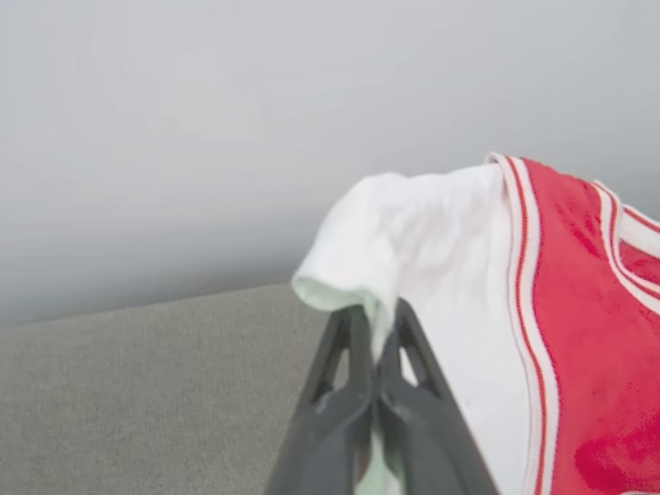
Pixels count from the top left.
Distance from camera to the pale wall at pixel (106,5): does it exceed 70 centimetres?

No.

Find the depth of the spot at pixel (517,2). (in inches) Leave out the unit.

15.5

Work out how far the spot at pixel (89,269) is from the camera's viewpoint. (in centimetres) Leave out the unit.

56.0

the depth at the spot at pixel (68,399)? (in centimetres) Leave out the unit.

39.7

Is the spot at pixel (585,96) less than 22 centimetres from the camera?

No.

